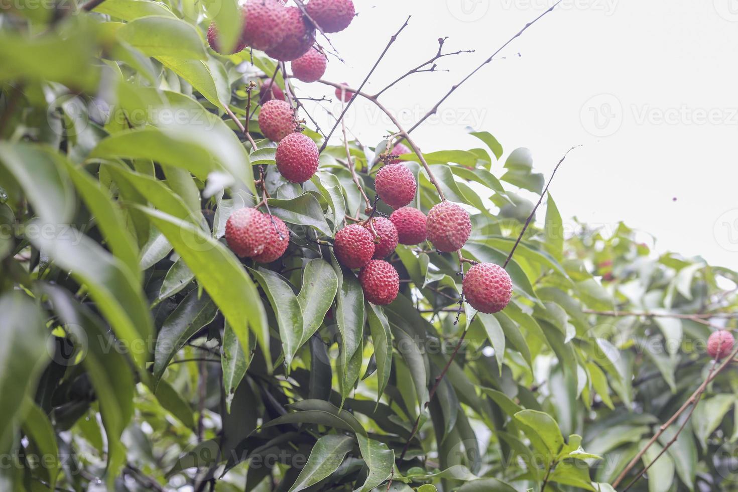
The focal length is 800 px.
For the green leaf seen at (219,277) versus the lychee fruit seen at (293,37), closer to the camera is the green leaf.
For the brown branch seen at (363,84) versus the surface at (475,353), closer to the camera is the brown branch seen at (363,84).
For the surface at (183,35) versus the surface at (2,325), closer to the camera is the surface at (2,325).
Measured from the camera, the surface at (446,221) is 61.0 centimetres away.
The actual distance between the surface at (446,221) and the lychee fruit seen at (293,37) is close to 17.7 centimetres.
